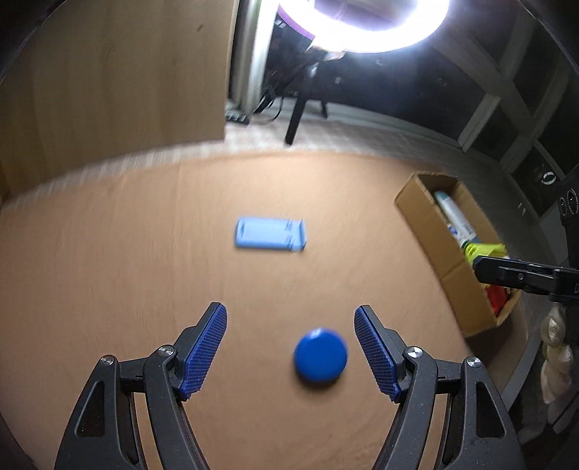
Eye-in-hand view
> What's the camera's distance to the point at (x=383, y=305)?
0.238m.
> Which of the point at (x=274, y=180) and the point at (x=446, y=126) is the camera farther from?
The point at (x=446, y=126).
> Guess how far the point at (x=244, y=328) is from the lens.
0.199m.
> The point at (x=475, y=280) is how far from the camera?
0.213m.
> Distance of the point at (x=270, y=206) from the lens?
0.287m.
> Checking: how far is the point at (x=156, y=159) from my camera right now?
0.305m.
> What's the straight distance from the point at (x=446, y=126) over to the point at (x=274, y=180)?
0.826m.
